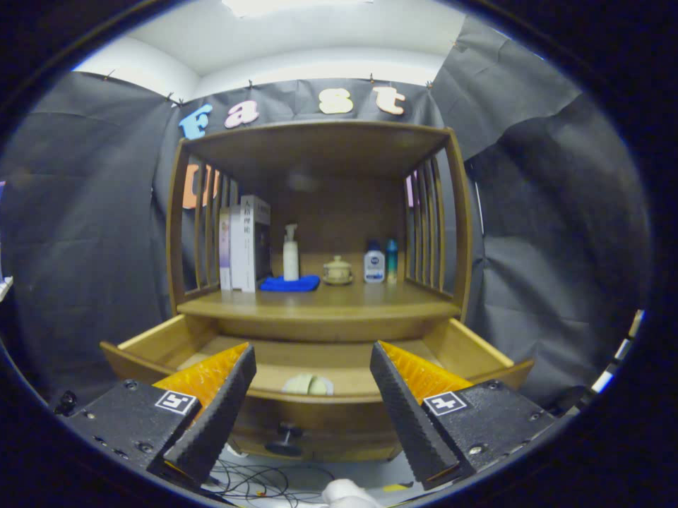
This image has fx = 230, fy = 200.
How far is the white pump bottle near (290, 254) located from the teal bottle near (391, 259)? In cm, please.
30.4
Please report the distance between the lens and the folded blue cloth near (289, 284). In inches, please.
21.7
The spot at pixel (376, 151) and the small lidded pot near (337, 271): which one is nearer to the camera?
spot at pixel (376, 151)
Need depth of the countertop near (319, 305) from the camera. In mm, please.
430
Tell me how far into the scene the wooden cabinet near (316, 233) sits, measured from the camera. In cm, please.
69.8
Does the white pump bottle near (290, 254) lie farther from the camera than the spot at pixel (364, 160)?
yes
